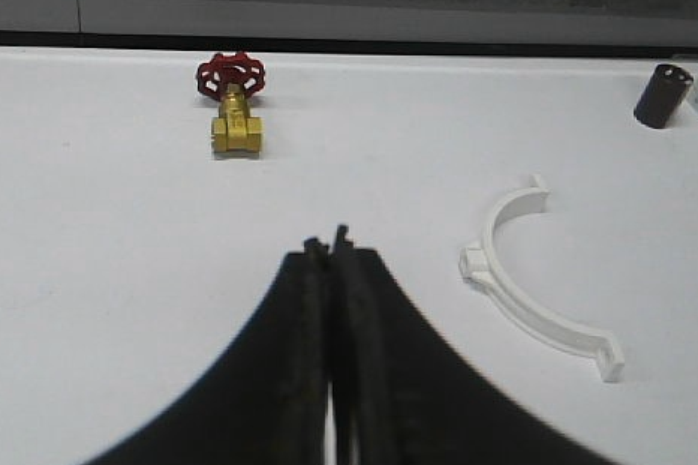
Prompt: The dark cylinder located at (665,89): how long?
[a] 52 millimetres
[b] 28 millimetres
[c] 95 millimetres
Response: a

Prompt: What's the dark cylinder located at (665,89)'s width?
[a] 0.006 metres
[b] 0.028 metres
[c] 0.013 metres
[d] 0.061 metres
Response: b

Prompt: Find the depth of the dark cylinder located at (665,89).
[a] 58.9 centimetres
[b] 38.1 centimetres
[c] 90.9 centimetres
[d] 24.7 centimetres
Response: a

